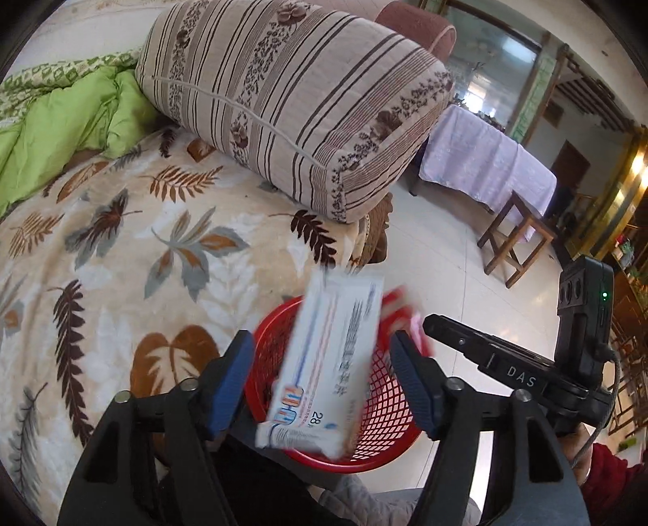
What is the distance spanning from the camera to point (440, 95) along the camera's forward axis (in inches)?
9.85

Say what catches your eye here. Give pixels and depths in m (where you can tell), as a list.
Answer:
- striped pillow (292, 101): 0.313 m
- red basket (389, 421)
- tiled floor (446, 263): 1.226 m
- bed (122, 263): 0.248 m

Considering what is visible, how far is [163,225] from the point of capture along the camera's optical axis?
0.316m

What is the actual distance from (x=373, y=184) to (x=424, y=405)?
0.311m

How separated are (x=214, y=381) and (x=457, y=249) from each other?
5.134 feet

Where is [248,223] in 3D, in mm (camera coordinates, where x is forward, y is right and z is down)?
(362, -113, -70)

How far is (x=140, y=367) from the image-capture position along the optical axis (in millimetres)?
180

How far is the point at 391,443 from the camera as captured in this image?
207 millimetres

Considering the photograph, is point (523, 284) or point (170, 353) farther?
point (523, 284)

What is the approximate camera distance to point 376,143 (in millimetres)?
294

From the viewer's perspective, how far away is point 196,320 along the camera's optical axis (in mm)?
239

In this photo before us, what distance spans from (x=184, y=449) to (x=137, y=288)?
26.4cm

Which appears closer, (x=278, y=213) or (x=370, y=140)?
(x=370, y=140)

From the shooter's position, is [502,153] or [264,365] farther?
[502,153]

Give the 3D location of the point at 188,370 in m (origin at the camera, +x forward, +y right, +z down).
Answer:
(0.205, -0.133, 0.100)

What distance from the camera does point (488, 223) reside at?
181.4 cm

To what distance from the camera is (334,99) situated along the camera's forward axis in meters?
0.285

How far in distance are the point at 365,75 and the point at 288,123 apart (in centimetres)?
13.8
